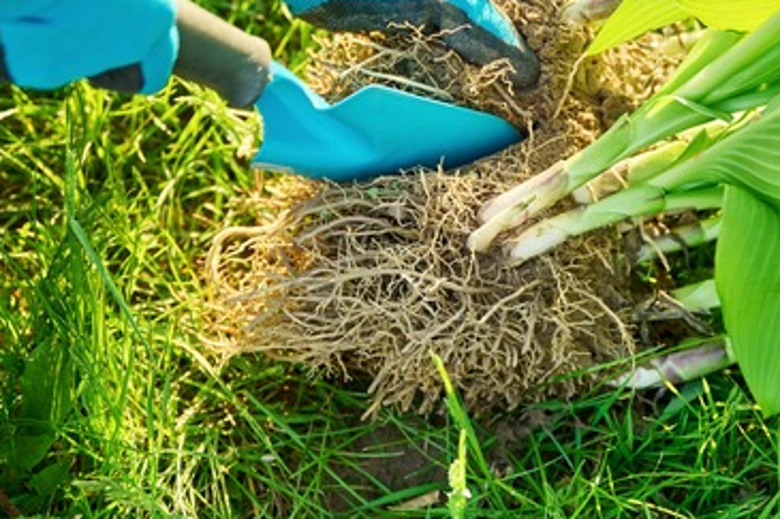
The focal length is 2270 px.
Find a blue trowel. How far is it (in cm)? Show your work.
Pixel: (319, 122)
Edge pixels: (178, 58), (494, 152)
Apparent size = √((494 - 178)² + (152 - 58)²) = 330 px
Real size ≈ 18.2 cm
Distance from the camera = focal length · real size / apparent size = 2270 · 18.2 / 330 = 125.2 cm
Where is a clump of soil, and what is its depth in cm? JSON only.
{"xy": [417, 225], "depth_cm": 125.1}
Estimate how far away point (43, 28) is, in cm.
102.8
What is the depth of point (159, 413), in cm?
126.0
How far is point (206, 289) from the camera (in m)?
1.339
